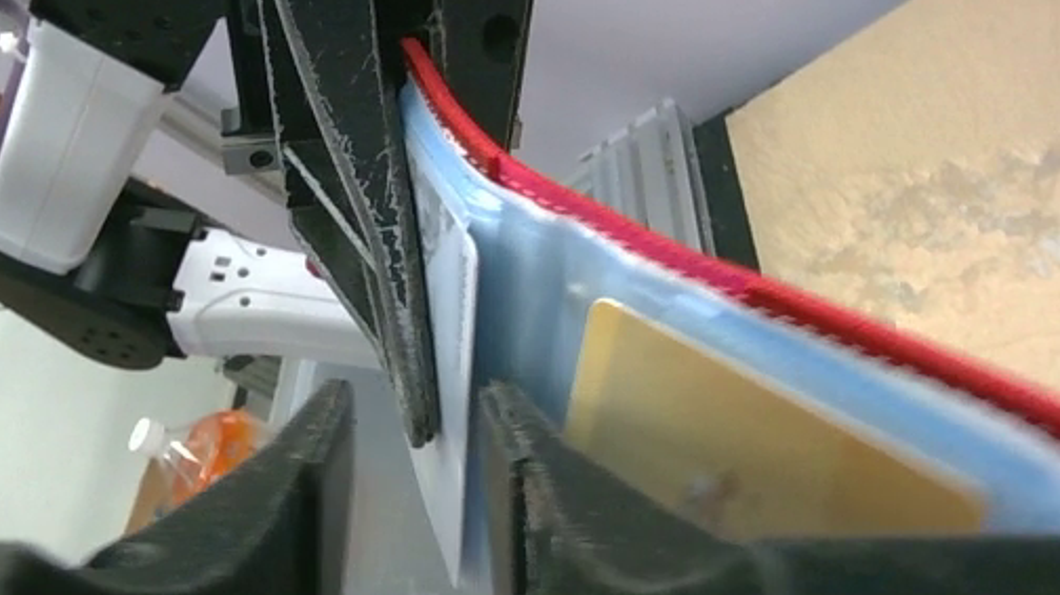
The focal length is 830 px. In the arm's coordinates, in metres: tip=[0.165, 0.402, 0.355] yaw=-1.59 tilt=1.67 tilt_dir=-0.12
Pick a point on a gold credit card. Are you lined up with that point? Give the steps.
Gold credit card: at (695, 432)
Spot straight below the gripper: (447, 407)
Offset right in the picture ≈ 0.044 m
Offset up in the picture ≈ -0.029 m
Picture right, in the arm's axes = (cos(yaw), sin(yaw)) = (cos(-1.59), sin(-1.59)) = (-0.019, -1.000)
Picture up, in the arm's axes = (-sin(yaw), cos(yaw)) = (1.000, -0.019)
Move = offset right · picture right + offset up · picture up = 0.044 · (-0.019, -1.000) + (-0.029) · (1.000, -0.019) = (-0.030, -0.043) m
New position = tip + move = (0.165, 0.402) + (-0.030, -0.043) = (0.135, 0.359) m
Distance to move = √((-0.030)² + (-0.043)²) = 0.052 m
Lined up (within 0.02 m)? 0.052 ≥ 0.02, so no
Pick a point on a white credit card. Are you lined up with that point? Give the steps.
White credit card: at (446, 247)
Spot straight below the gripper: (447, 407)
Offset right in the picture ≈ 0.021 m
Offset up in the picture ≈ 0.012 m
Picture right, in the arm's axes = (cos(yaw), sin(yaw)) = (cos(-1.59), sin(-1.59)) = (-0.019, -1.000)
Picture up, in the arm's axes = (-sin(yaw), cos(yaw)) = (1.000, -0.019)
Move = offset right · picture right + offset up · picture up = 0.021 · (-0.019, -1.000) + 0.012 · (1.000, -0.019) = (0.012, -0.021) m
New position = tip + move = (0.165, 0.402) + (0.012, -0.021) = (0.177, 0.381) m
Distance to move = √(0.012² + (-0.021)²) = 0.024 m
Lined up (within 0.02 m)? 0.024 ≥ 0.02, so no
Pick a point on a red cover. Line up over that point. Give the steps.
Red cover: at (1046, 411)
Spot straight below the gripper: (447, 407)
Offset right in the picture ≈ 0.079 m
Offset up in the picture ≈ -0.039 m
Picture right, in the arm's axes = (cos(yaw), sin(yaw)) = (cos(-1.59), sin(-1.59)) = (-0.019, -1.000)
Picture up, in the arm's axes = (-sin(yaw), cos(yaw)) = (1.000, -0.019)
Move = offset right · picture right + offset up · picture up = 0.079 · (-0.019, -1.000) + (-0.039) · (1.000, -0.019) = (-0.041, -0.078) m
New position = tip + move = (0.165, 0.402) + (-0.041, -0.078) = (0.124, 0.324) m
Distance to move = √((-0.041)² + (-0.078)²) = 0.088 m
Lined up before the move (within 0.02 m)? 0.088 ≥ 0.02, so no
